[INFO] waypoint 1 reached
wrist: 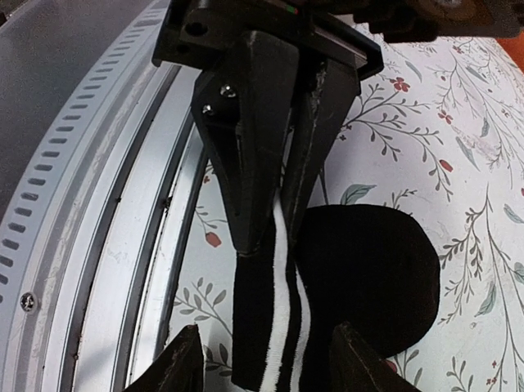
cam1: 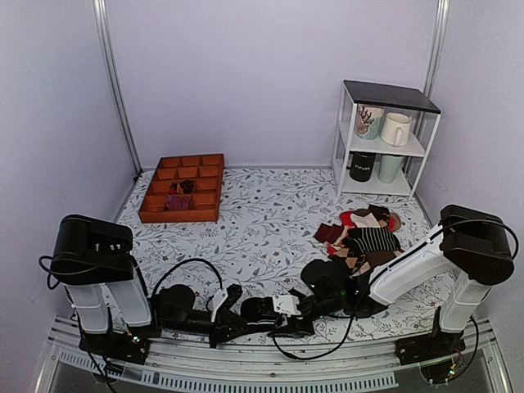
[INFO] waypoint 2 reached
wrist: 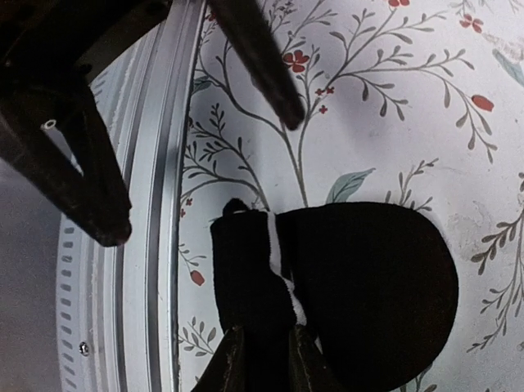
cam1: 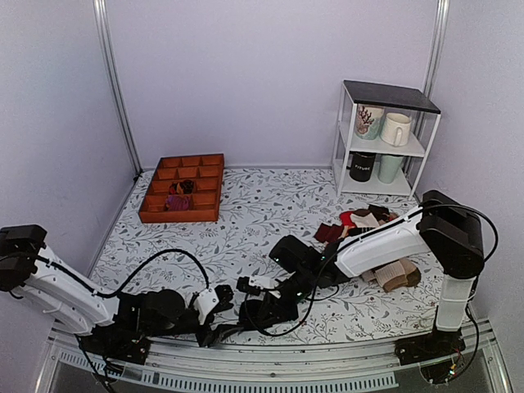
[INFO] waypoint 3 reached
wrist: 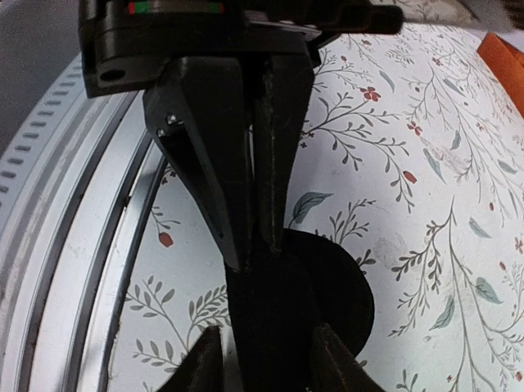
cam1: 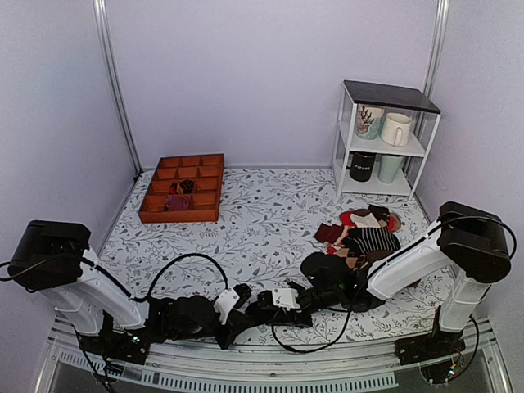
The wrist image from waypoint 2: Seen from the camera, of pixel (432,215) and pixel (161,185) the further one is pixel (161,185).
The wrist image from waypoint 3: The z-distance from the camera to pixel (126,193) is 14cm.
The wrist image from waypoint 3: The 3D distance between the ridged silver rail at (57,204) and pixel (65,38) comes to 21cm.
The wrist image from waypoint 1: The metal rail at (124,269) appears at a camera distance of 12cm.
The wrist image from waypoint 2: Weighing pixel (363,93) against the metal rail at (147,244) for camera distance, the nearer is pixel (363,93).
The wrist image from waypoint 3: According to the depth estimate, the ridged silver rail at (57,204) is 13cm from the camera.
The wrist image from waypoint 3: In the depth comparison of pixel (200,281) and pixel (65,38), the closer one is pixel (200,281).
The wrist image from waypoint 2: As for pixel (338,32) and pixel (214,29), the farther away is pixel (214,29).
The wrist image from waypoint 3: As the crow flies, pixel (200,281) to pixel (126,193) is 6cm.
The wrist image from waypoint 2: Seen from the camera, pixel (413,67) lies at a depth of 11cm.
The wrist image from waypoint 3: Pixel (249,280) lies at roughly 11cm from the camera.
